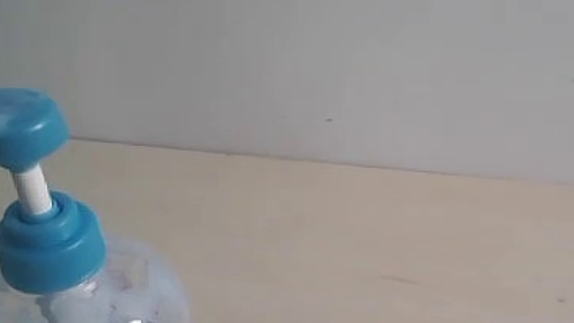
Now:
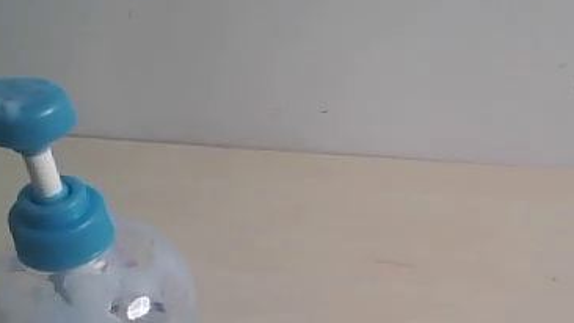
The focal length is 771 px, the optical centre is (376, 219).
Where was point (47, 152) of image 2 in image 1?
[36, 169]
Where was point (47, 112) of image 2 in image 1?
[37, 126]
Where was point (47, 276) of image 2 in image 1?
[34, 299]
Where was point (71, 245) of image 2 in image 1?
[59, 266]
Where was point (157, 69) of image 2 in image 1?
[157, 73]
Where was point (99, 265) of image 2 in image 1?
[89, 288]
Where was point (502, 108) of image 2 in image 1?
[510, 122]
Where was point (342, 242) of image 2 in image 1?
[343, 255]
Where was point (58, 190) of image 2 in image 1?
[48, 208]
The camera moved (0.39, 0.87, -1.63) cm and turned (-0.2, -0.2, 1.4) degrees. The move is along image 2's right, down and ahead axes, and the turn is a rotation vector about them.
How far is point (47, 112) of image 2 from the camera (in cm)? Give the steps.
In image 1: (37, 126)
Lens distortion: small
Corrected for the turn = (37, 126) rotated by (0.2, 0.2, -1.4) degrees = (38, 132)
Disparity in y = 132 - 112 = 20 px
Pixels from centre = 132 - 219 = -87 px
Depth = (focal length × move down - pixels from centre × move ahead) / disparity = (771 × 0.87 - (-87) × (-1.63)) / 20 = (670.77 - 141.81) / 20 = 528.96 / 20 = 26.4 cm
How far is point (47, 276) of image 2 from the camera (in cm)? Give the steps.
In image 1: (34, 299)
Lens distortion: small
Corrected for the turn = (34, 299) rotated by (0.2, 0.2, -1.4) degrees = (39, 304)
Disparity in y = 304 - 276 = 28 px
Pixels from centre = 304 - 219 = 85 px
Depth = (focal length × move down - pixels from centre × move ahead) / disparity = (771 × 0.87 - 85 × (-1.63)) / 28 = (670.77 - (-138.55)) / 28 = 809.32 / 28 = 28.9 cm
